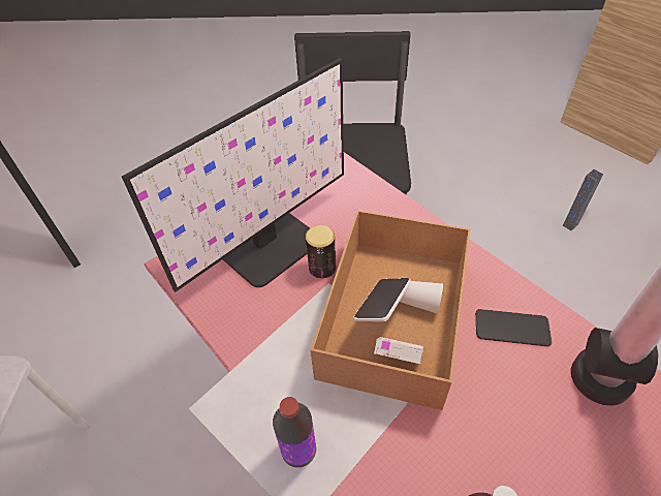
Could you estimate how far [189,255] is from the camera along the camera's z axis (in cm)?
104.9

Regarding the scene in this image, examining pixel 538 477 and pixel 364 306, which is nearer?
pixel 538 477

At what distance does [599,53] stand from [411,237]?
6.389ft

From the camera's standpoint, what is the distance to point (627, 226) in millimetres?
2282

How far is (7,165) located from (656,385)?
6.723 feet

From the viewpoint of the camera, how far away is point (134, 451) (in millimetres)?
1684

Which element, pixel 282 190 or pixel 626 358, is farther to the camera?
pixel 282 190

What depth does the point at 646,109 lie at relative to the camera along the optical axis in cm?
241.8

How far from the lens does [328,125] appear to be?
1.16 m

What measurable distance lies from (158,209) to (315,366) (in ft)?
1.38

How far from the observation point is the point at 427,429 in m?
0.94

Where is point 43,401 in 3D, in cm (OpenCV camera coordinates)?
(-104.5, 55.9, 181.2)

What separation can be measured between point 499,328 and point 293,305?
0.46 meters

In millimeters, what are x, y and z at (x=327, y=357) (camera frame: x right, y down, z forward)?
(-5, 203, 925)

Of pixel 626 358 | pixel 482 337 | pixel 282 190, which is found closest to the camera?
pixel 626 358

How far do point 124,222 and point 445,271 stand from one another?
5.800 feet

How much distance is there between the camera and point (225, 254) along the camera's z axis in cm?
113.5

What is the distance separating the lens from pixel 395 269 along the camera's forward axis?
1.19m

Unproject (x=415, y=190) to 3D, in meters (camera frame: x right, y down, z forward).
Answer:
(0.426, -0.287, 2.484)

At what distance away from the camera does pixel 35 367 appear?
1.90m

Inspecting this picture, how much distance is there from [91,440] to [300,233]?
111.6cm

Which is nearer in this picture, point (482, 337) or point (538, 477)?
point (538, 477)

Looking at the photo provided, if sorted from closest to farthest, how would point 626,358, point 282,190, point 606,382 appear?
point 626,358
point 606,382
point 282,190
